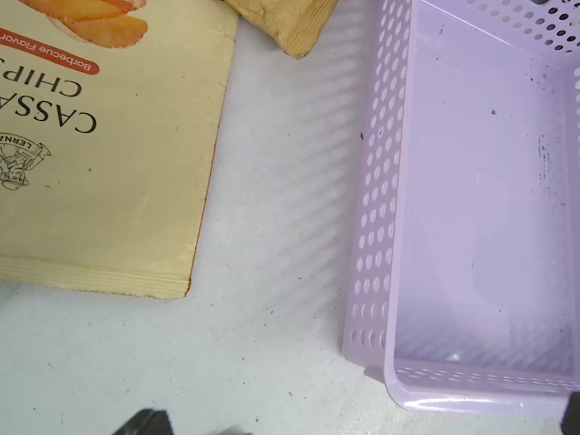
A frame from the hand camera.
Tell which is farther away: the surface at (113,295) or the surface at (406,405).
(A) the surface at (113,295) (B) the surface at (406,405)
Answer: (A) the surface at (113,295)
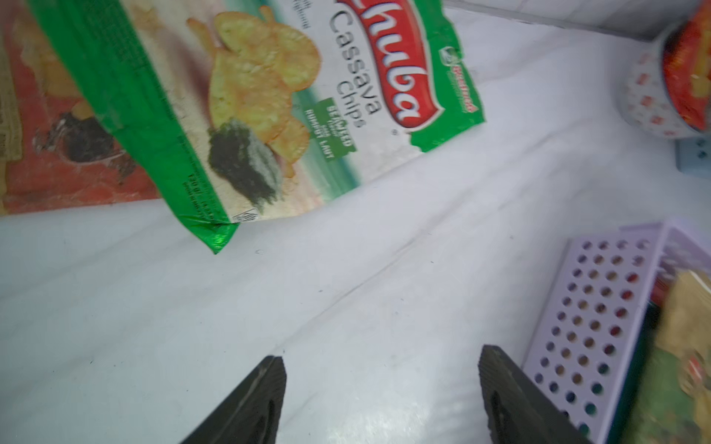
Tell which is farther away: the surface at (608,339) or the surface at (431,376).
(A) the surface at (608,339) (B) the surface at (431,376)
Answer: (B) the surface at (431,376)
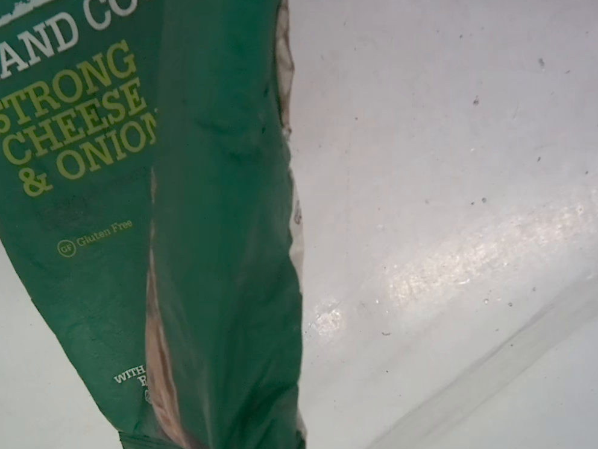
Tell which is farther away: the surface at (534,335) or the surface at (503,101).
(A) the surface at (503,101) (B) the surface at (534,335)
Answer: (B) the surface at (534,335)
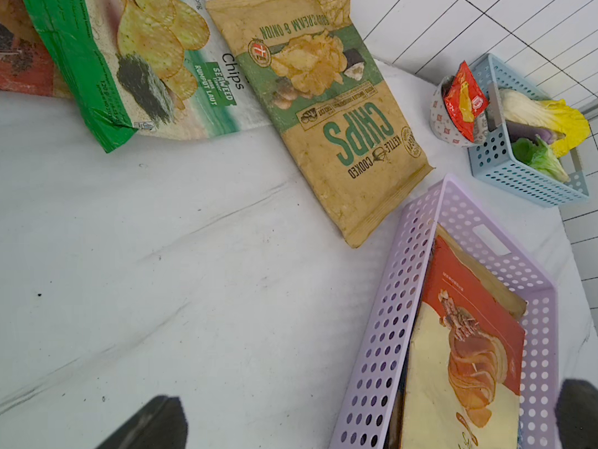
Tell which is farther away: the surface at (322,23) or the surface at (343,440).
(A) the surface at (322,23) (B) the surface at (343,440)
Answer: (A) the surface at (322,23)
